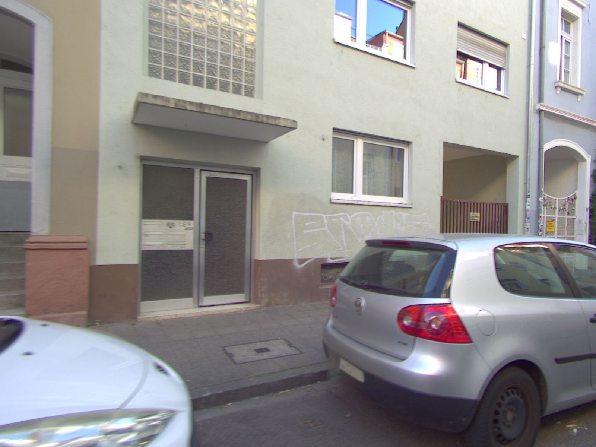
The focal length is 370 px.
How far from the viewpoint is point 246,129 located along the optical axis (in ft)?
18.0

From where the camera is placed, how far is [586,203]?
10920 millimetres

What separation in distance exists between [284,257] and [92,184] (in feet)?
9.68

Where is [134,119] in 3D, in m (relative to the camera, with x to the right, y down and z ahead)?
(-2.20, -1.35, 5.02)

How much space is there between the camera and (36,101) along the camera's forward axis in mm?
4483

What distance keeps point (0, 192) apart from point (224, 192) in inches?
125

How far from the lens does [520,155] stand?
939cm

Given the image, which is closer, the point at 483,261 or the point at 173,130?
the point at 483,261

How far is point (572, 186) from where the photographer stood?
11249mm

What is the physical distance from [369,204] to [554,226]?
841cm

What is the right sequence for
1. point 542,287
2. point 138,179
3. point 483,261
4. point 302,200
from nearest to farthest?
1. point 483,261
2. point 542,287
3. point 138,179
4. point 302,200

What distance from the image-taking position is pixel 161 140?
5.24 meters

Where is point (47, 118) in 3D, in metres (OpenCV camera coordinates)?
(-3.04, -1.23, 4.56)

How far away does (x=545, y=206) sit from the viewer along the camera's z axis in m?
12.0

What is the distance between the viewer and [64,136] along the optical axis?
4651mm

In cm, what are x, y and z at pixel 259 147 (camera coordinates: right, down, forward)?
(-61, -118, 594)

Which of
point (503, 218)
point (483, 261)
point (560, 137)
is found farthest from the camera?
point (560, 137)

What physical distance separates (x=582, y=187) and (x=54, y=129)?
13399 mm

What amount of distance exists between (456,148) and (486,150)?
3.25 ft

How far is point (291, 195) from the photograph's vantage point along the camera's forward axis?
6179mm

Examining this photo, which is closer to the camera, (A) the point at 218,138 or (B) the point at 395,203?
(A) the point at 218,138

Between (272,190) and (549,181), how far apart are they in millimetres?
10571

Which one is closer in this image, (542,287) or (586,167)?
(542,287)
